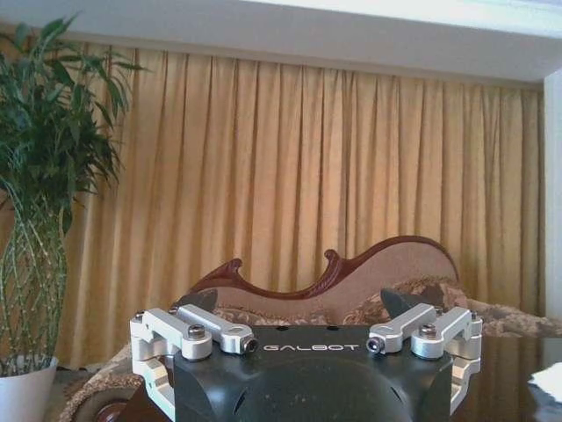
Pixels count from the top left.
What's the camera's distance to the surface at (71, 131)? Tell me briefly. Looking through the camera, the surface at (71, 131) is about 159.5 cm away.
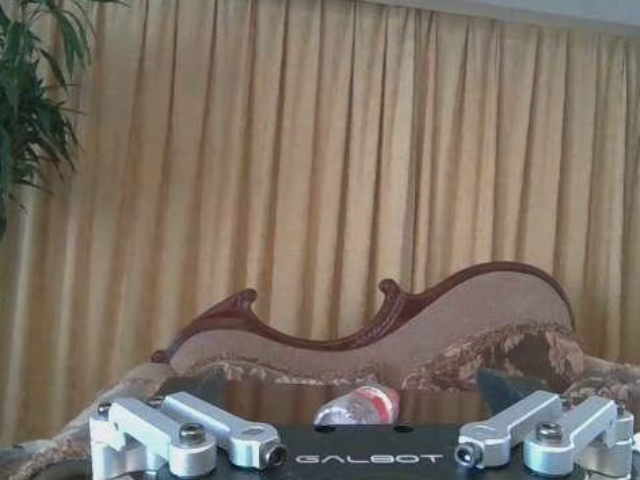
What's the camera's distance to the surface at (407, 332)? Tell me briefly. Looking through the camera, the surface at (407, 332) is about 211.2 cm away.
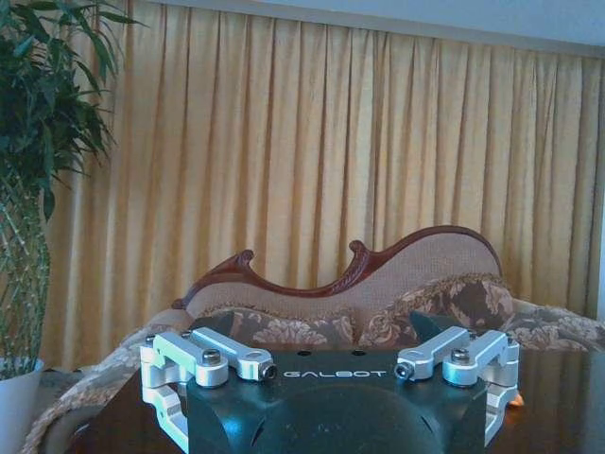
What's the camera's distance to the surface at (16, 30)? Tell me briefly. Looking through the camera, the surface at (16, 30) is about 168.0 cm away.
